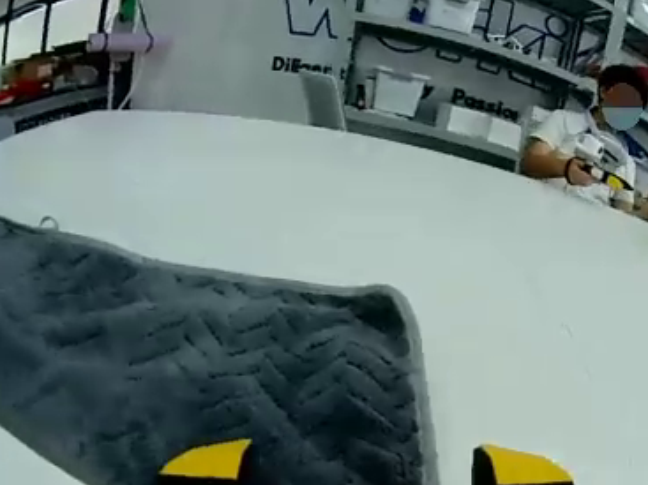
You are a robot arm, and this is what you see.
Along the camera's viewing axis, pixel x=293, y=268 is 30.6 centimeters out.
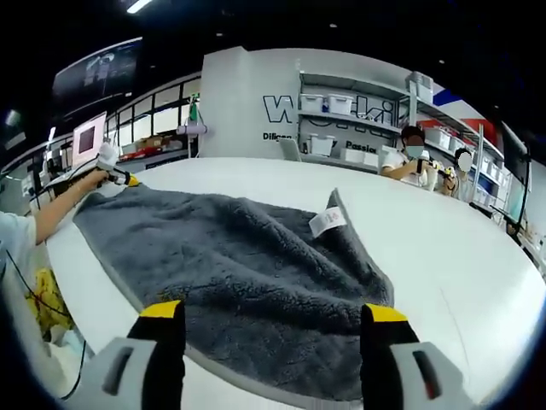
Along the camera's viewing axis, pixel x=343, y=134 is 230.7 centimeters out.
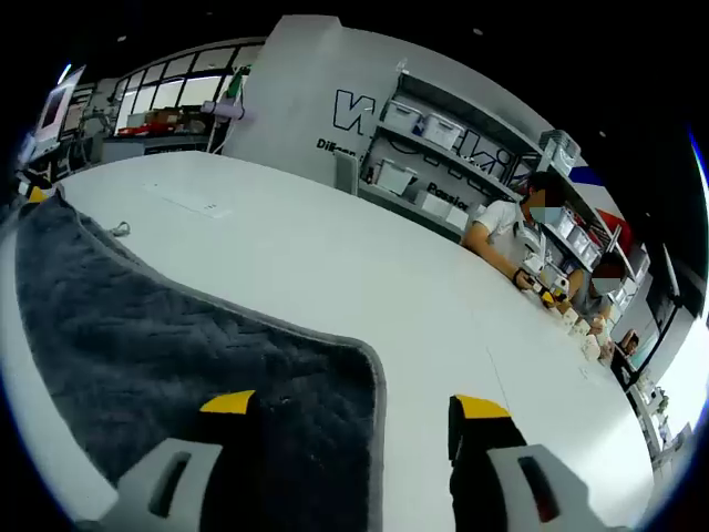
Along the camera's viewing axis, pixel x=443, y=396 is 18.6 centimeters out.
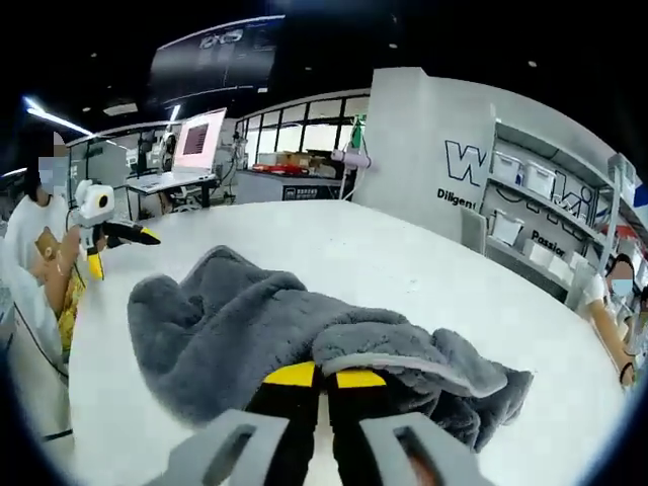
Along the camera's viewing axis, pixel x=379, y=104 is 216.6 centimeters out.
